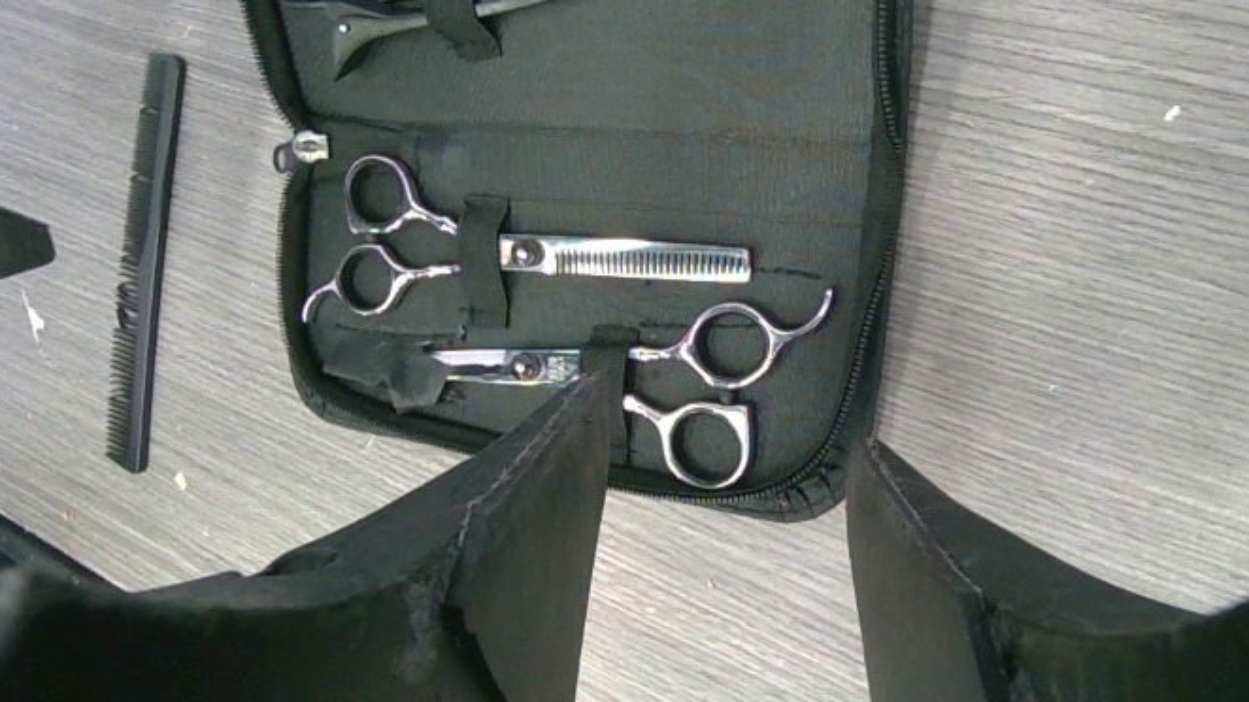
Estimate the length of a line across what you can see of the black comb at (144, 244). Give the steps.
True span: about 17.0 cm
Edge pixels: (124, 466), (163, 54)
Span in pixels = sqrt((163 - 124)^2 + (466 - 54)^2) = 414 px
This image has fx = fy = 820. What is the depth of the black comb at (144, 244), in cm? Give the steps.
Depth = focal length * true span / span in pixels = 820 * 17.0 / 414 = 33.7 cm
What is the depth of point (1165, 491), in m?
0.207
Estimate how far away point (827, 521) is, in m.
0.239
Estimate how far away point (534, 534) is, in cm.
10.1
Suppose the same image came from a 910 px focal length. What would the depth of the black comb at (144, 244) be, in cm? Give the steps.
Depth = focal length * true span / span in pixels = 910 * 17.0 / 414 = 37.4 cm
